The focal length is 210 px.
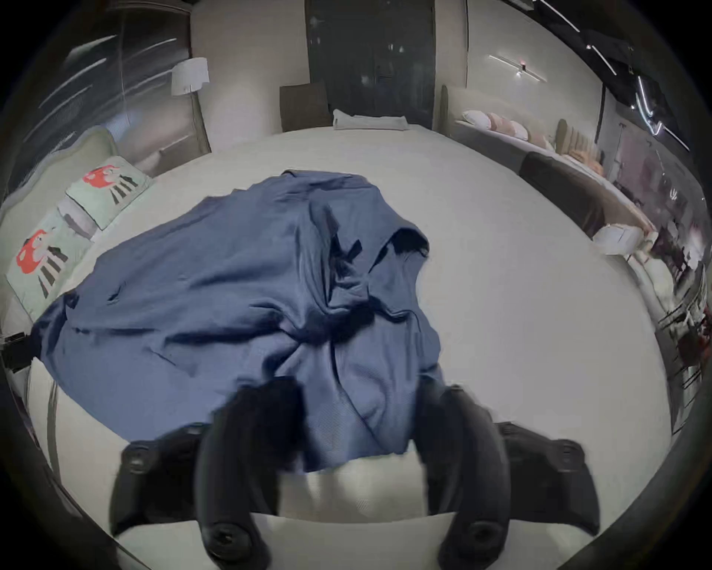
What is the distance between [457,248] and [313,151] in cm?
46.5

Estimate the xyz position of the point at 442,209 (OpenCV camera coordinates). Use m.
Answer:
(0.109, -0.097, 0.240)

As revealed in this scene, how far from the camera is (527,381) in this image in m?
0.10

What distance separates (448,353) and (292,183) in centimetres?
25.8

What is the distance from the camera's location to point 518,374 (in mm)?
106

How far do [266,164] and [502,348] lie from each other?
1.820 feet

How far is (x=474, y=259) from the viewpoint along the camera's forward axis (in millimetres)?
178

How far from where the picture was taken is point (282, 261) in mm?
154

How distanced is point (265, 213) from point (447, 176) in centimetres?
30.8

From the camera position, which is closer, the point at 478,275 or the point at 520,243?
the point at 478,275

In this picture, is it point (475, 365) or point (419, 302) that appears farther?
point (419, 302)

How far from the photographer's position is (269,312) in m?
0.13

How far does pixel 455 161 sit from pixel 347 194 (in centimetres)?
35.3

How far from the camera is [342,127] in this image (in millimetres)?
694

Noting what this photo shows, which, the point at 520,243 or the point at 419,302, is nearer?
the point at 419,302

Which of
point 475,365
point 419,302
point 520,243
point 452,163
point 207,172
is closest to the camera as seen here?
point 475,365

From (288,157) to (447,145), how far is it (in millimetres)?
482

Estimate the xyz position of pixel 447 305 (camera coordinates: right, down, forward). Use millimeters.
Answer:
(67, 14, 146)

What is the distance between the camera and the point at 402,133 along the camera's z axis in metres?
0.64

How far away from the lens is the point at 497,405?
95 mm

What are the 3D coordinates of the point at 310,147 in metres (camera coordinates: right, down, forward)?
(-0.129, -0.391, 0.504)

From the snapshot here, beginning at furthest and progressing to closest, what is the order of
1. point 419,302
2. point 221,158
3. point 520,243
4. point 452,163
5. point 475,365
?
point 221,158 → point 452,163 → point 520,243 → point 419,302 → point 475,365

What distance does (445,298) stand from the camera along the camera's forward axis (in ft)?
0.49
